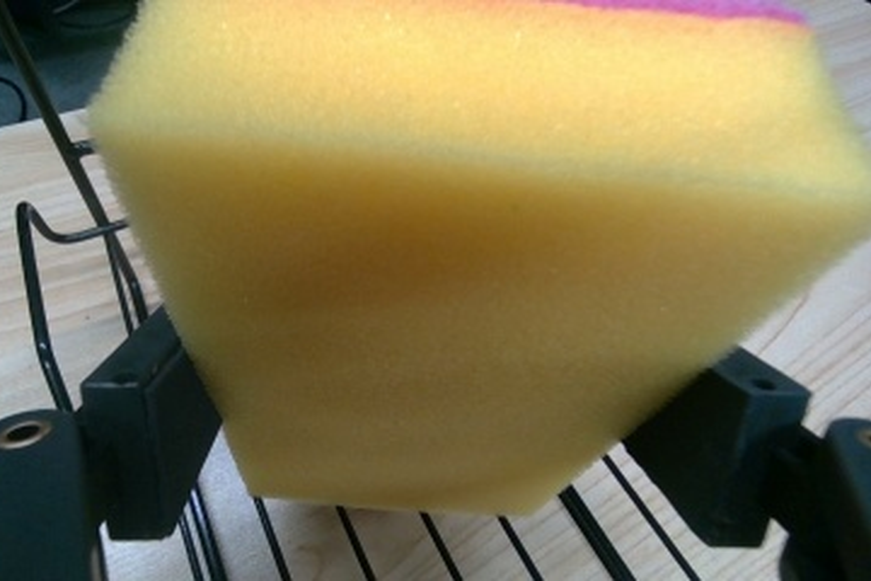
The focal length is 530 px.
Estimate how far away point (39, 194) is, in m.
0.23
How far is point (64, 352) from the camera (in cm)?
18.6
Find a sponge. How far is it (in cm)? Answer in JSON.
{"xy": [482, 202], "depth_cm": 4.0}
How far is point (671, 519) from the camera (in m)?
0.16
